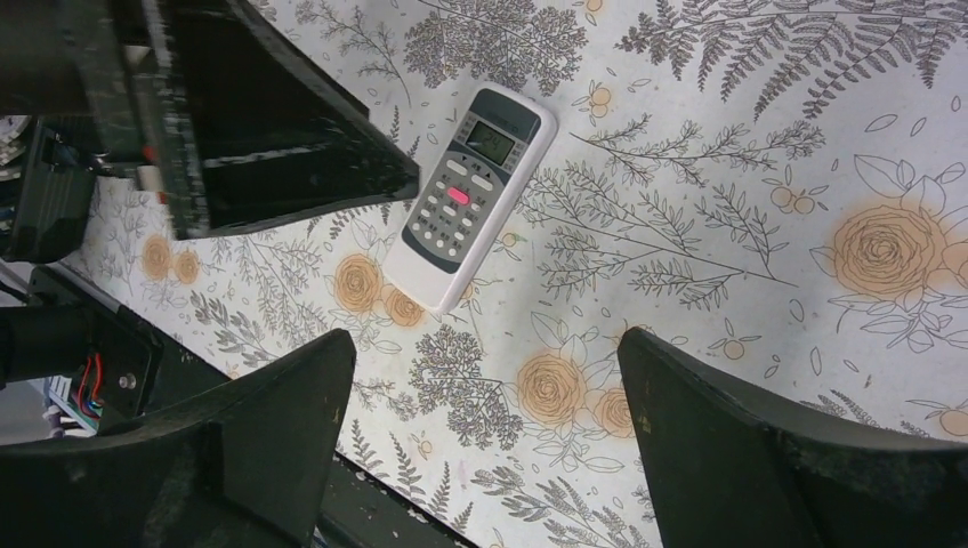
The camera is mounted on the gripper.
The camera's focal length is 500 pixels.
The width of the white remote control seen at [506, 134] is 2.0 in.
The span of the white remote control seen at [506, 134] along its longest direction is 5.2 in.
The white remote control seen at [506, 134] is at a depth of 10.8 in.
